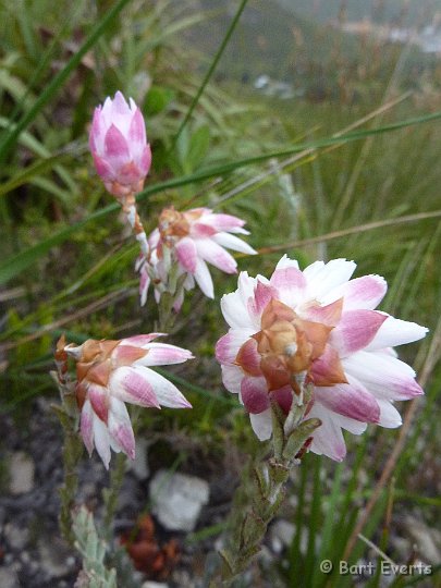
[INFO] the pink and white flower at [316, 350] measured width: 3.6 centimetres.
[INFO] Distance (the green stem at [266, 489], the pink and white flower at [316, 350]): 2.8 centimetres.
